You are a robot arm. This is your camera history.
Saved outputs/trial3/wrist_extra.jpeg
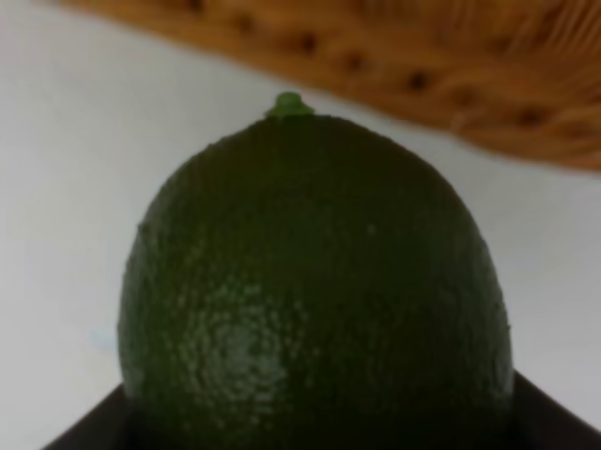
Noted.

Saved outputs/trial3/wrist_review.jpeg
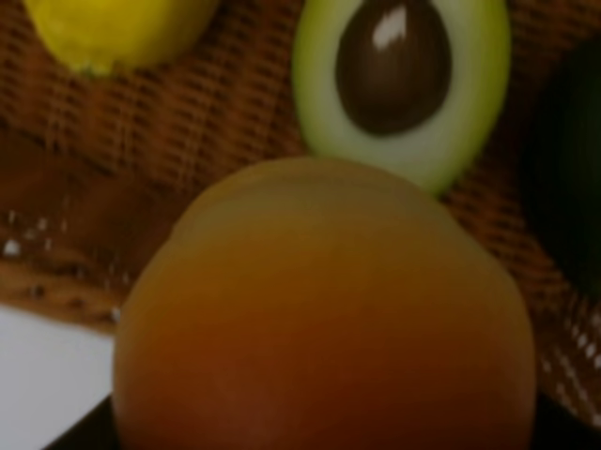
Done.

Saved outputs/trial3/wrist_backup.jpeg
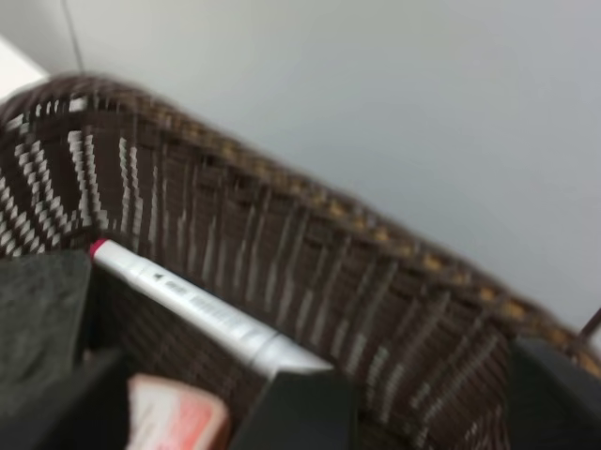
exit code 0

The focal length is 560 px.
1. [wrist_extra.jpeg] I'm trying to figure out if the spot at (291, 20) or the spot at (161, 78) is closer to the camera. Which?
The spot at (291, 20).
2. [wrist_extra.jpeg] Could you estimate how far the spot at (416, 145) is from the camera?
239 mm.
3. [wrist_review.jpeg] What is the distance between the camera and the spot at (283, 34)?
216 mm.
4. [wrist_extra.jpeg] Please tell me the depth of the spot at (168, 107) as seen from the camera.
226 mm.
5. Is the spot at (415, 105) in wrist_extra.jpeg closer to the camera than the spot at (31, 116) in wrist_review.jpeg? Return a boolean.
True
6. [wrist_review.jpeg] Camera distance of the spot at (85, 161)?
222 mm.
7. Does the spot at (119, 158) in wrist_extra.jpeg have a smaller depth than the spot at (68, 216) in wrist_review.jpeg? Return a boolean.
False
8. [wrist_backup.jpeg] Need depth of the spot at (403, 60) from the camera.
265 mm.
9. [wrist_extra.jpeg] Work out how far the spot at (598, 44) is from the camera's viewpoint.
200 mm.
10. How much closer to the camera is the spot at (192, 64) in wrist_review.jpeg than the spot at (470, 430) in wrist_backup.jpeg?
58 mm.
